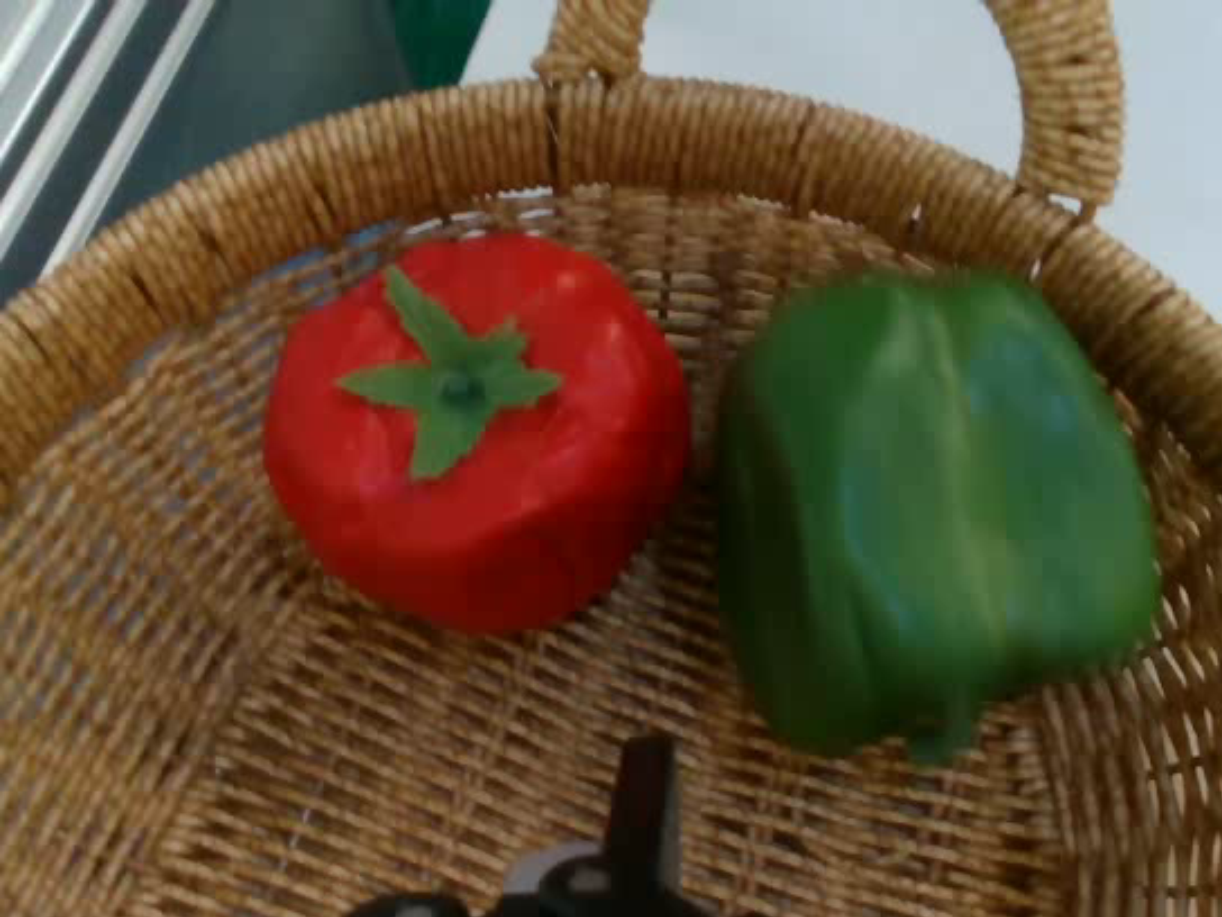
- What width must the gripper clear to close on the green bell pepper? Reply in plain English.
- Maybe 7.3cm.
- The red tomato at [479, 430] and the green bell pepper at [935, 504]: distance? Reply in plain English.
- It's about 8.0cm.
